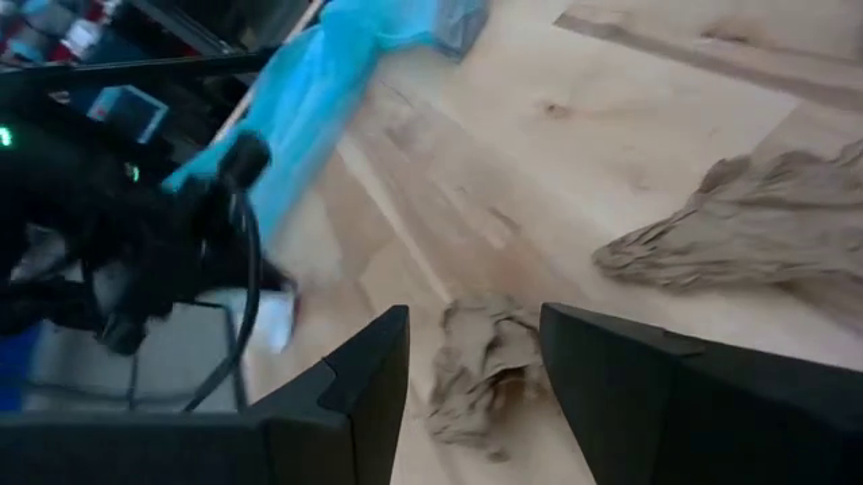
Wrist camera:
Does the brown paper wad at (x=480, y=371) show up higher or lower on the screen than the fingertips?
lower
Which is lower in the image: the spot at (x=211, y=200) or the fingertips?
the fingertips
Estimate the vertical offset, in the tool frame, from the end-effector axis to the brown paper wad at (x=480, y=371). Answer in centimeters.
6.4 down
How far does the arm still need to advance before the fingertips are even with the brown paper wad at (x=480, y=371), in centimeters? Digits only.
6.5
